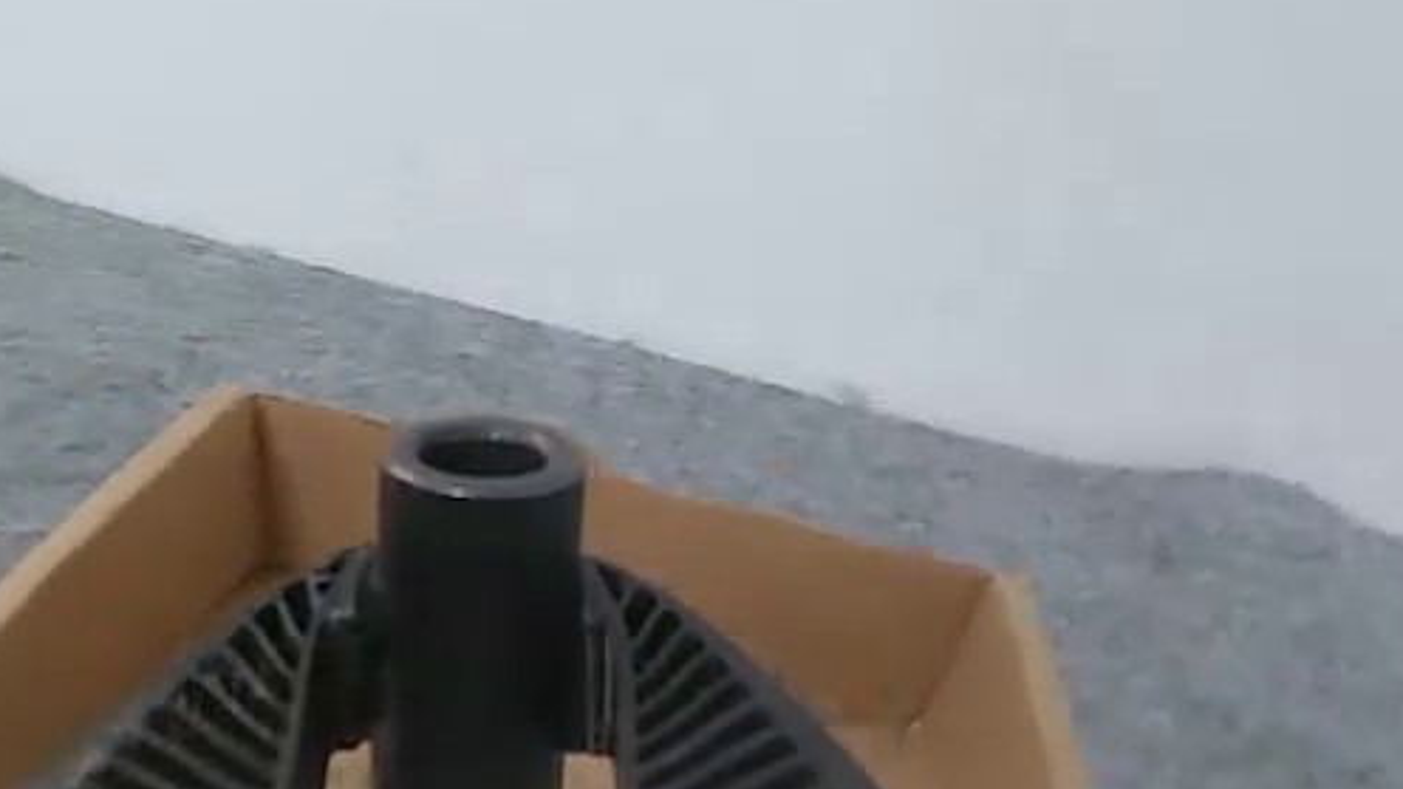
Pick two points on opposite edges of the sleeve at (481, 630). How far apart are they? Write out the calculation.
True span ≈ 1.9 cm
Edges: (384, 632), (585, 628)
Span in pixels = √((585 − 384)² + (632 − 628)²) = 201 px
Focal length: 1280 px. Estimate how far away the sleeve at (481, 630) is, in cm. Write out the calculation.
Depth = focal length × true span / span in pixels = 1280 × 1.9 / 201 = 12.1 cm
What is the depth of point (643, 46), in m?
0.382
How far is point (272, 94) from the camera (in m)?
0.421
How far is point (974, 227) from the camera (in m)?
0.379
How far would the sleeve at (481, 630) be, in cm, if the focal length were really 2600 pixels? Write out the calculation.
Depth = focal length × true span / span in pixels = 2600 × 1.9 / 201 = 24.6 cm
